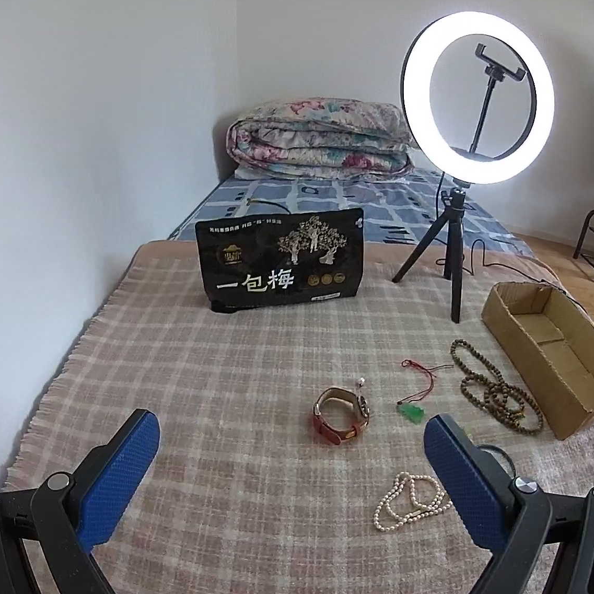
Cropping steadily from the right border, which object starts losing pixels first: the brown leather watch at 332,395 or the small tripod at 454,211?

The small tripod

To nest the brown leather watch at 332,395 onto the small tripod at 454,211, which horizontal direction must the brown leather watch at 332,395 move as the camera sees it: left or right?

Right

